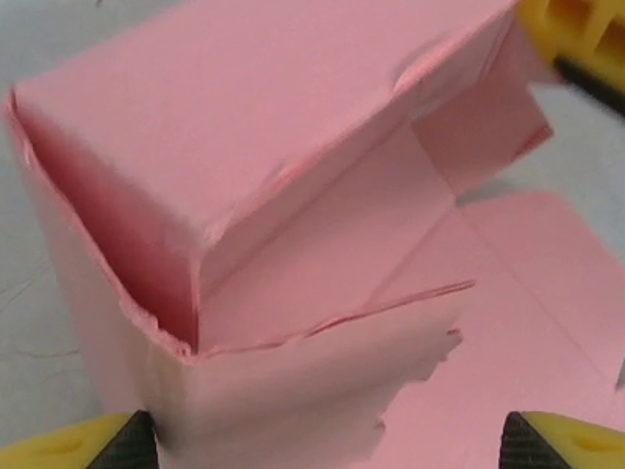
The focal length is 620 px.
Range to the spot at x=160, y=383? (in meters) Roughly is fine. about 0.08 meters
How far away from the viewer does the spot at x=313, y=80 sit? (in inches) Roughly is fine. about 3 inches
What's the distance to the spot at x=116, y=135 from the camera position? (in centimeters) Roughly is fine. about 8 centimeters
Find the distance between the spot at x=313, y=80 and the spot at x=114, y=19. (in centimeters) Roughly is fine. about 15 centimeters
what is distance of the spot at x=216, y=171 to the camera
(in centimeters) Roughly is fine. about 7 centimeters
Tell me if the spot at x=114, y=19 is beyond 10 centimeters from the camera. yes
